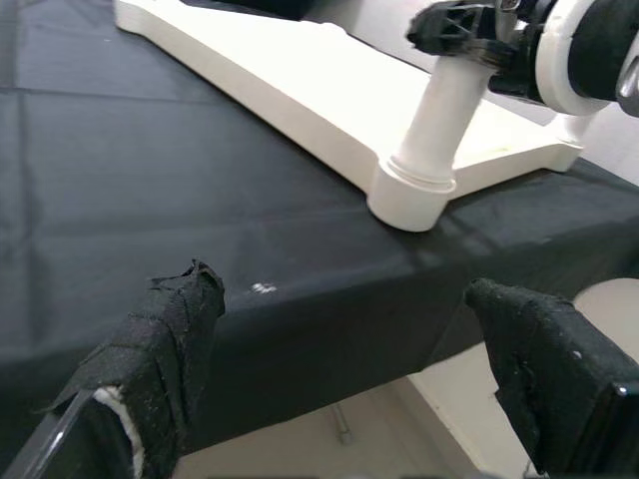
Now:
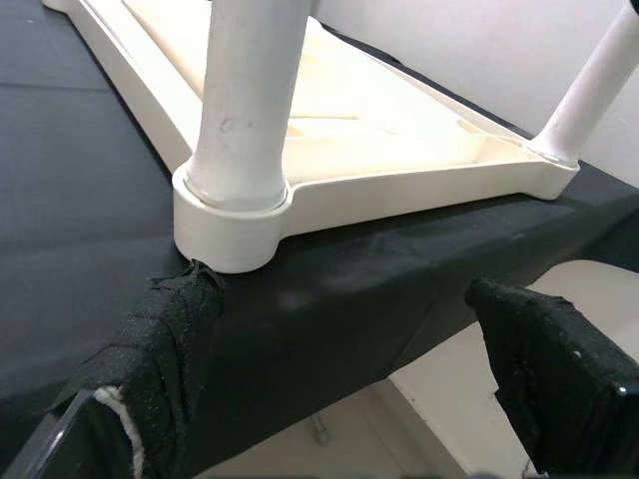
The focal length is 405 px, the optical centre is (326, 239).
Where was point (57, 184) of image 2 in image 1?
[143, 175]
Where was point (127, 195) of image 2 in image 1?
[199, 186]
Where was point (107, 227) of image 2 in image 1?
[185, 211]
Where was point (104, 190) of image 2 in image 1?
[180, 182]
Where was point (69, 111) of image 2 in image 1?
[146, 116]
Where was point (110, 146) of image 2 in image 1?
[182, 146]
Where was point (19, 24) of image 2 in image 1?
[100, 43]
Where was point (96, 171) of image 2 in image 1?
[173, 166]
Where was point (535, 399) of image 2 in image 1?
on the gripper
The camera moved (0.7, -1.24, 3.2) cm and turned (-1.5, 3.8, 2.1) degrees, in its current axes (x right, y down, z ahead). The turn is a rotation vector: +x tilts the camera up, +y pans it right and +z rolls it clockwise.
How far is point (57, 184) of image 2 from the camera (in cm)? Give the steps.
In image 1: (143, 175)
Lens distortion: small
With the camera's turn undone = (143, 175) rotated by (1.5, -3.8, -2.1) degrees = (106, 169)
Parallax in x = 106 - 57 = 49 px
Pixels from centre = 106 - 326 = -220 px
Depth = (focal length * move right - pixels from centre * move ahead) / parallax = (405 * 0.7 - (-220) * 3.2) / 49 = (283.5 - (-704)) / 49 = 987.5 / 49 = 20.2 cm
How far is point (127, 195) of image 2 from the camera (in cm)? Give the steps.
In image 1: (199, 186)
Lens distortion: small
With the camera's turn undone = (199, 186) rotated by (1.5, -3.8, -2.1) degrees = (166, 179)
Parallax in x = 166 - 127 = 39 px
Pixels from centre = 166 - 326 = -160 px
Depth = (focal length * move right - pixels from centre * move ahead) / parallax = (405 * 0.7 - (-160) * 3.2) / 39 = (283.5 - (-512)) / 39 = 795.5 / 39 = 20.4 cm
